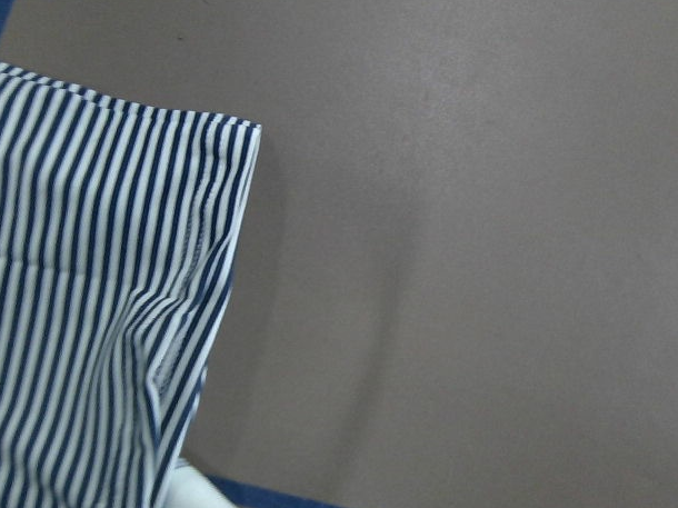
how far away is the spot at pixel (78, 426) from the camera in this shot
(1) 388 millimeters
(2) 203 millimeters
2
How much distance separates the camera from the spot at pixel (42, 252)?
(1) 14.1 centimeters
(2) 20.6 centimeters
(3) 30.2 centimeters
2
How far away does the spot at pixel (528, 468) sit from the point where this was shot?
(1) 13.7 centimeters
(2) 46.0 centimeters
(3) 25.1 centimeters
3
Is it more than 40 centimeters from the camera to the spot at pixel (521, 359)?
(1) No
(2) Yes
1
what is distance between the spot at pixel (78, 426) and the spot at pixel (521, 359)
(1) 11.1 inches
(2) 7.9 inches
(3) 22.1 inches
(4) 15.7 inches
2
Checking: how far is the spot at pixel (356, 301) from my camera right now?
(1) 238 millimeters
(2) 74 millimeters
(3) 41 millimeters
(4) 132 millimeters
1
